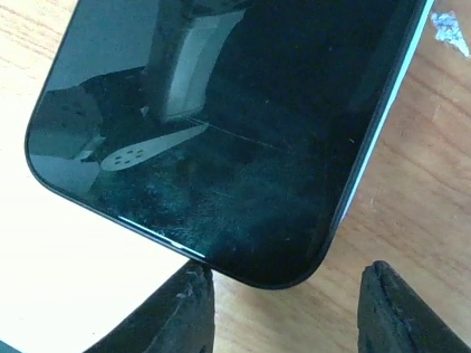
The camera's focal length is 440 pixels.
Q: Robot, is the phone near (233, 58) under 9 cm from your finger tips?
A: yes
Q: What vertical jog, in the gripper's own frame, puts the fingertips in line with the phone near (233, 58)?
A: up 4.2 cm
